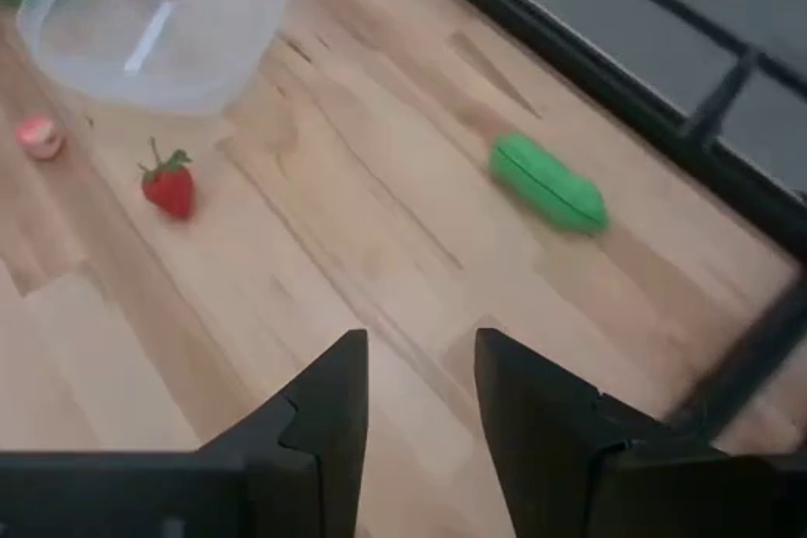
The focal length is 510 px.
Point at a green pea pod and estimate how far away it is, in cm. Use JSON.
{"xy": [557, 190], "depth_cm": 32.5}
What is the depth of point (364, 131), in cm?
36.9
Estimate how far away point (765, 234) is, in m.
0.335
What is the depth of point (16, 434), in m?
0.277
